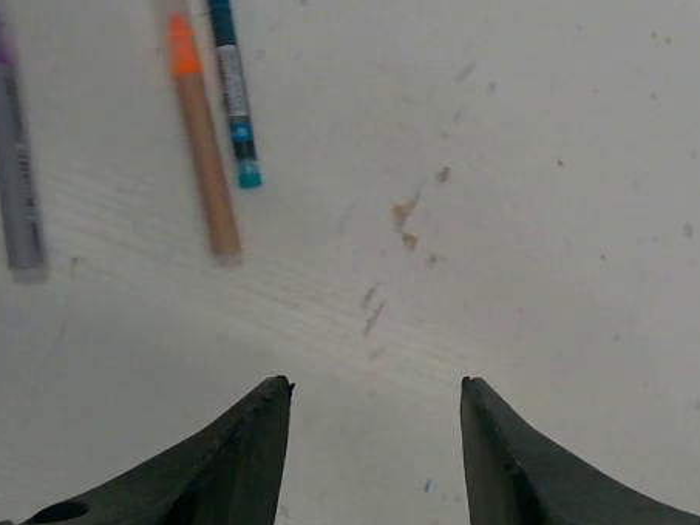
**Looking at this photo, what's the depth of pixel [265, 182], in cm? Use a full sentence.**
The camera sees pixel [265, 182] at a depth of 27.0 centimeters.

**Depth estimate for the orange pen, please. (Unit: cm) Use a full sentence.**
From the viewpoint of this photo, the orange pen is 25.9 centimeters away.

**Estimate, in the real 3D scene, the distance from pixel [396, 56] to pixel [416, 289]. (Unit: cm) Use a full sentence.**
From pixel [396, 56] to pixel [416, 289] it is 11.2 centimeters.

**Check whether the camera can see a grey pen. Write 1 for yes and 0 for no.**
1

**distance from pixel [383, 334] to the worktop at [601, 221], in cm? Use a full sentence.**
The segment joining pixel [383, 334] and the worktop at [601, 221] has a length of 14.1 centimeters.

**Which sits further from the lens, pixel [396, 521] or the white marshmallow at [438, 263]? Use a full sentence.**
There isn't a white marshmallow in this view.

